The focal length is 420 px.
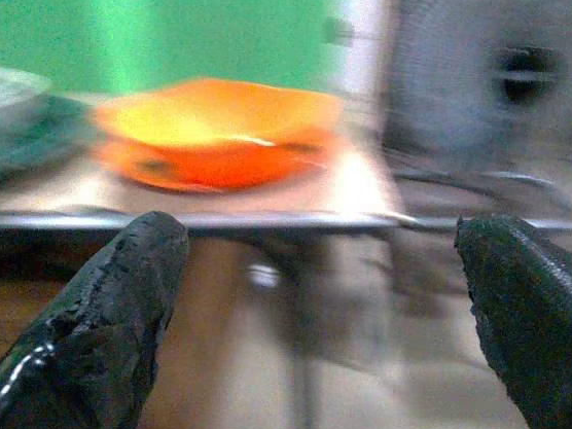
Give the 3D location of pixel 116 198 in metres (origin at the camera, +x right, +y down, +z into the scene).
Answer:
(-0.145, -0.014, 0.359)

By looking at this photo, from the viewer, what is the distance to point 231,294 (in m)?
0.765

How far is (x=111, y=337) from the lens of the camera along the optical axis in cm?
6.5

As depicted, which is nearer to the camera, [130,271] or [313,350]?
[130,271]

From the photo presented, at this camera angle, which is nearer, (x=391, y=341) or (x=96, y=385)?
(x=96, y=385)

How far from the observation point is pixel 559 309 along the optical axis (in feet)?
0.213

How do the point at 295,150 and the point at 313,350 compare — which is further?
the point at 313,350

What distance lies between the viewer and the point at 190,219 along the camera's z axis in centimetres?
33.0

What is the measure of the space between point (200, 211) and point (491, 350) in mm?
278

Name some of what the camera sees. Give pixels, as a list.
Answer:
- orange bowl [222,138]

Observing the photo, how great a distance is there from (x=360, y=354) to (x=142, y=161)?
2.409 feet

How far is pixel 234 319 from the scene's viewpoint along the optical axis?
31.58 inches

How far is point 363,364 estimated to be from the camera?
36.32 inches

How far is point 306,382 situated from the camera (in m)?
0.891

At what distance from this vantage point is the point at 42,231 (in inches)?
13.38

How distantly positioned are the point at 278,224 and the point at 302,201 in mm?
32

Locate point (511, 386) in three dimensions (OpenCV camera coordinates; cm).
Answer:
(4.2, 3.2, 7.8)

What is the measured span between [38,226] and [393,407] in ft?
2.480
